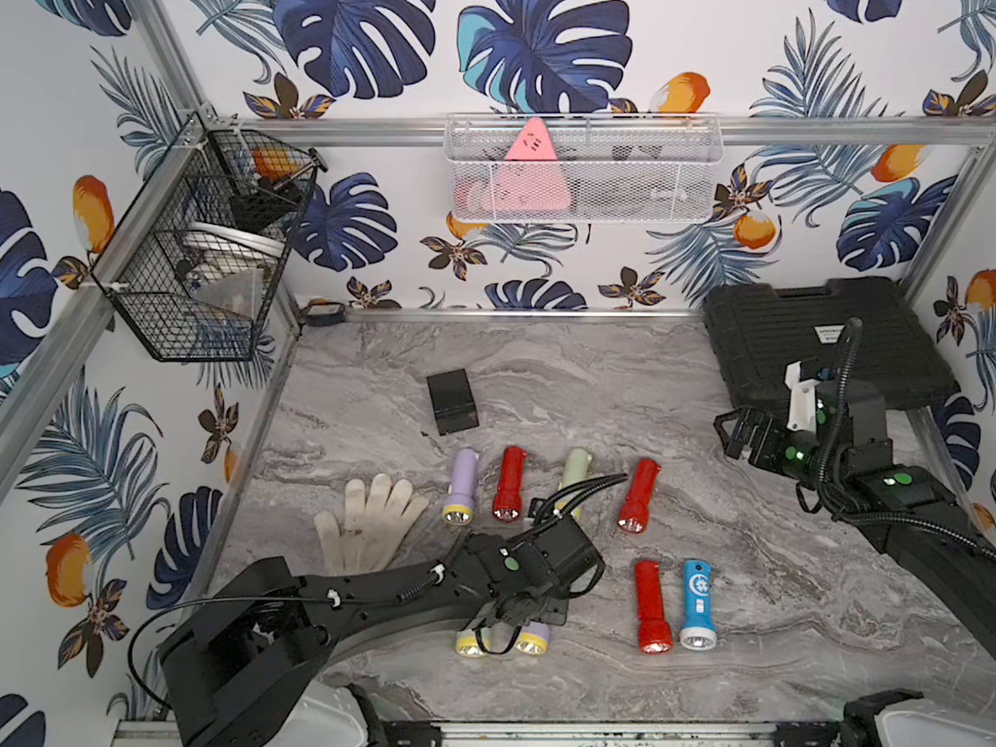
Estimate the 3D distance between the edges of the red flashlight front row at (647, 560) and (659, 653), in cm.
12.4
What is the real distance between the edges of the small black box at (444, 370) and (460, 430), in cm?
11.7
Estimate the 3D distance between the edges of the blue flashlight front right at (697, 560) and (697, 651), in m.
0.12
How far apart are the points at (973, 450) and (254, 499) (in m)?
1.16
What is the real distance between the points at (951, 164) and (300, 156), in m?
1.03
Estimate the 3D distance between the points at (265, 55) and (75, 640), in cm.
78.2
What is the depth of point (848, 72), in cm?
90.4
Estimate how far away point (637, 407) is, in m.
1.11
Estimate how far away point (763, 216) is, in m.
1.10
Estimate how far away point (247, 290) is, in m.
0.82
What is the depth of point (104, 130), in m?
0.78
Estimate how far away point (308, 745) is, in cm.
57.6
